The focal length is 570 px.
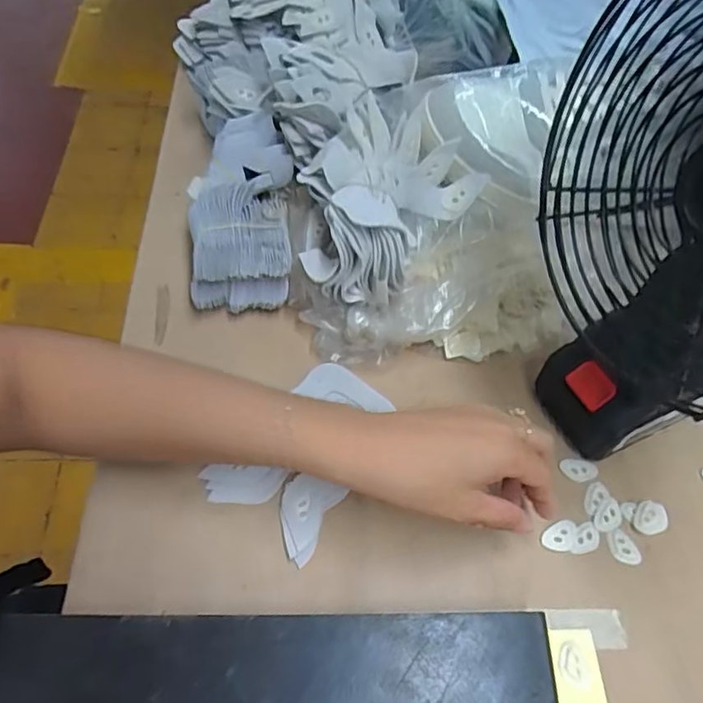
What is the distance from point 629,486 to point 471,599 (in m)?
0.142

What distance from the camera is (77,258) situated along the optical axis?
4.840 feet

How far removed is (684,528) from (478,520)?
0.545ft

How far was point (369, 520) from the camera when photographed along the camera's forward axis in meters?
0.368

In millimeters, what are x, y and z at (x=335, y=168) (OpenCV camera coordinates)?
(-11, -125, 427)

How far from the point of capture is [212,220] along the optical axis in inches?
17.05

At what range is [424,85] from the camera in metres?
0.477

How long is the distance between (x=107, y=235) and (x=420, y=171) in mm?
1288

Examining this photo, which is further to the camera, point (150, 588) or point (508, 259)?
point (508, 259)

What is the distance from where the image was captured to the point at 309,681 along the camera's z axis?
289 millimetres

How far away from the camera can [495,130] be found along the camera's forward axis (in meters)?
0.449

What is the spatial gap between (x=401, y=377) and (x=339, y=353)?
5.1 centimetres

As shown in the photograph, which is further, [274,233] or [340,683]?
[274,233]

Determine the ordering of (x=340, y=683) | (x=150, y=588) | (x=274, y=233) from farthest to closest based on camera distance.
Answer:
(x=274, y=233) > (x=150, y=588) > (x=340, y=683)

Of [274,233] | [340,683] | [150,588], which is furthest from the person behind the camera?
[274,233]

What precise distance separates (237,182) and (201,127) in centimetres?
15.8

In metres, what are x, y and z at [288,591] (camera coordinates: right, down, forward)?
(-0.039, 0.150, 0.338)

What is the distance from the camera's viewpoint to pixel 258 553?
0.351 m

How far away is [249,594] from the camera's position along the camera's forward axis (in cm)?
33.6

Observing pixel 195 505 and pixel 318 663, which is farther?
pixel 195 505

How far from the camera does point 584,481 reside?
1.285 feet

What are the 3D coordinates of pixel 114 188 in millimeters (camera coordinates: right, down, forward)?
(-616, -408, 1570)

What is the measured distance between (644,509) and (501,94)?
0.317 meters
